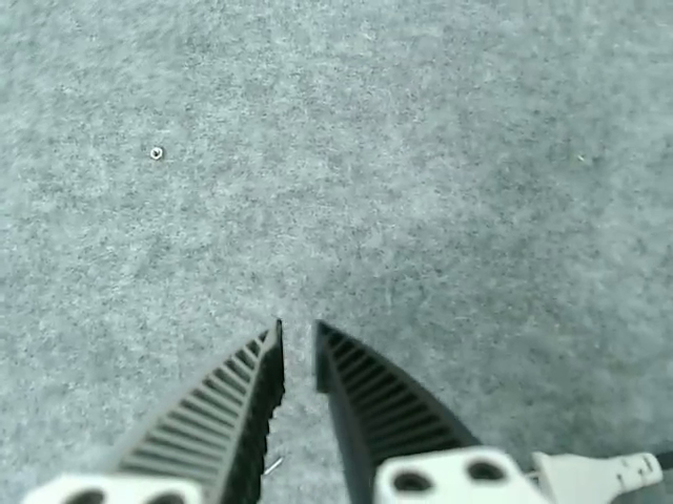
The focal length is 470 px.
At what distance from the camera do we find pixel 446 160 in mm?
172

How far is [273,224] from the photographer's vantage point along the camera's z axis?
6.78 inches

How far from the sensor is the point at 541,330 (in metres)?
0.163

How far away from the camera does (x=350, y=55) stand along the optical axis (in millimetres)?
178

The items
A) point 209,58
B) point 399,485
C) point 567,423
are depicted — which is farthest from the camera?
point 209,58

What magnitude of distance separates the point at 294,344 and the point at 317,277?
0.082 feet

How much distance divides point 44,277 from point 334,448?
122 mm

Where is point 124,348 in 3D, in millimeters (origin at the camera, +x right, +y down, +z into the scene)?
(-74, 35, 170)

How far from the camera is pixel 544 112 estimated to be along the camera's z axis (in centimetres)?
17.1

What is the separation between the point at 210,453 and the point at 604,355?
13.8 centimetres

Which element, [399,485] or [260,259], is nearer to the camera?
[399,485]

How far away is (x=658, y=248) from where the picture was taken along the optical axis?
16.3 centimetres

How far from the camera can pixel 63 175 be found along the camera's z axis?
179mm

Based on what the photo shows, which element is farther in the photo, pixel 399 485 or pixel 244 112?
pixel 244 112

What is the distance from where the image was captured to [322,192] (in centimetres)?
17.3

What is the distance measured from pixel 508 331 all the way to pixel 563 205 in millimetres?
48

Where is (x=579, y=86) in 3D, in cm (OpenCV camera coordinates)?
(8.8, -5.8, 17.1)

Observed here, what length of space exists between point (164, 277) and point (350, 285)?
0.221 feet

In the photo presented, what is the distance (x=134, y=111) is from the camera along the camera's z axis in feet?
0.591

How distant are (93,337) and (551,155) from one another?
176 mm

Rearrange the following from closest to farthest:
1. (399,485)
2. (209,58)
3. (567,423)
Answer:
(399,485) → (567,423) → (209,58)

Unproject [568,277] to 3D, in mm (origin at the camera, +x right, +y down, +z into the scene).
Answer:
(81, 10, 164)
